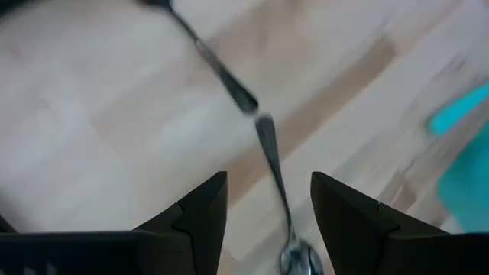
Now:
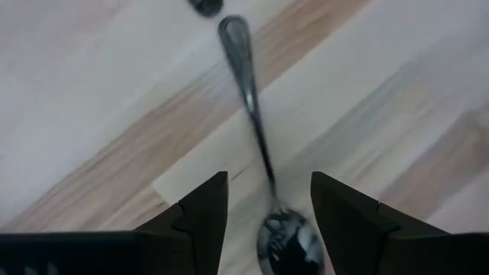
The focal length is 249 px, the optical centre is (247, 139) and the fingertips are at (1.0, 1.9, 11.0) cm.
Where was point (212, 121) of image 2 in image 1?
[250, 181]
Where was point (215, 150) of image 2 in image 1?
[252, 202]
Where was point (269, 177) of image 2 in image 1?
[288, 218]
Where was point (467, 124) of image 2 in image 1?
[398, 179]
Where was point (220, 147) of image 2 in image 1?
[255, 199]
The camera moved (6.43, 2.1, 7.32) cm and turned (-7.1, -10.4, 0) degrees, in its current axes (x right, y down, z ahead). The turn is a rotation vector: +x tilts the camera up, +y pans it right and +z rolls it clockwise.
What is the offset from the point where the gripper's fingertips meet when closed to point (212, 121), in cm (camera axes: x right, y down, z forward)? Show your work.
Same point in image 1: (250, 181)
Lens distortion: small
Corrected for the turn = (250, 181) rotated by (7.1, 10.4, 0) degrees = (296, 150)
Parallax in x = 296 − 212 = 84 px
Pixels from centre = 296 − 247 = 49 px
Depth = (focal length × move right − pixels from centre × move ahead) ÷ parallax = (249 × 6.43 − 49 × 7.32) ÷ 84 = (1601.07 − 358.68) ÷ 84 = 1242.39 ÷ 84 = 14.8 cm
Right of the camera = (x − centre x) × depth ÷ focal length = (212 − 247) × 14.8 ÷ 249 = -2.1 cm
Down from the camera = (y − centre y) × depth ÷ focal length = (121 − 139) × 14.8 ÷ 249 = -1.1 cm
Offset = (right, down, depth) − fingertips = (-2.1, -1.1, 14.8) − (1.0, 1.9, 11.0) = (-3.1, -3.0, 3.8) cm
Between the fingers? no
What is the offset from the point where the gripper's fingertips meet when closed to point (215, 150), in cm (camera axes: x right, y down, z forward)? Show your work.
Same point in image 1: (252, 202)
Lens distortion: small
Corrected for the turn = (252, 202) rotated by (7.1, 10.4, 0) degrees = (297, 171)
Parallax in x = 297 − 215 = 82 px
Pixels from centre = 297 − 247 = 50 px
Depth = (focal length × move right − pixels from centre × move ahead) ÷ parallax = (249 × 6.43 − 50 × 7.32) ÷ 82 = (1601.07 − 366) ÷ 82 = 1235.07 ÷ 82 = 15.1 cm
Right of the camera = (x − centre x) × depth ÷ focal length = (215 − 247) × 15.1 ÷ 249 = -1.9 cm
Down from the camera = (y − centre y) × depth ÷ focal length = (150 − 139) × 15.1 ÷ 249 = 0.7 cm
Offset = (right, down, depth) − fingertips = (-1.9, 0.7, 15.1) − (1.0, 1.9, 11.0) = (-2.9, -1.2, 4.1) cm
Between the fingers? no
